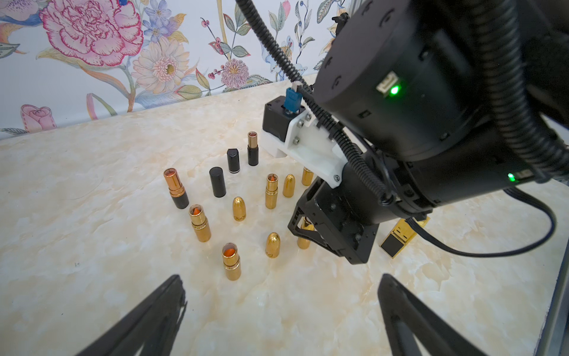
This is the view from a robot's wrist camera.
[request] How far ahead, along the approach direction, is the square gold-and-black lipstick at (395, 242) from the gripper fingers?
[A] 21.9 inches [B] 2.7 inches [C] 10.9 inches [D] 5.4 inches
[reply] [D]
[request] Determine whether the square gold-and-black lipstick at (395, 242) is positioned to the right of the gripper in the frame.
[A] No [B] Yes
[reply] [B]
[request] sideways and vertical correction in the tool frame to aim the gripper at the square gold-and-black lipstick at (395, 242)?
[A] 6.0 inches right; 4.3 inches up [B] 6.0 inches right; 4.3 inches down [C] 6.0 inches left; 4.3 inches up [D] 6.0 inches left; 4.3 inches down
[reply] [B]
